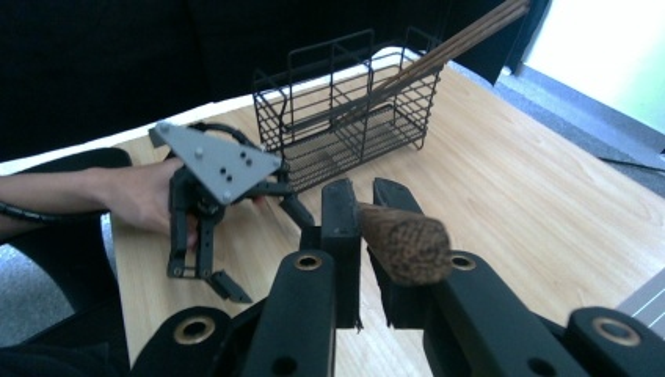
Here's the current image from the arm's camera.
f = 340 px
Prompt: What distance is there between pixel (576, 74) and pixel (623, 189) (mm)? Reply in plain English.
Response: They're about 1530 millimetres apart.

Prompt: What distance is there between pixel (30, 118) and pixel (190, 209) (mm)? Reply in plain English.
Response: They're about 1115 millimetres apart.

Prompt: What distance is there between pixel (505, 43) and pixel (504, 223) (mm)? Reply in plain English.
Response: They're about 1232 millimetres apart.

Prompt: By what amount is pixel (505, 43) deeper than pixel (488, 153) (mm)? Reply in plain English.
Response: The gap is 860 millimetres.

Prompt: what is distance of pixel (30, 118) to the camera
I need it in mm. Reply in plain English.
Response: It's 1033 millimetres away.

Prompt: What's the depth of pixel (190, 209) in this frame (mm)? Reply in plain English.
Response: Depth: 290 millimetres.

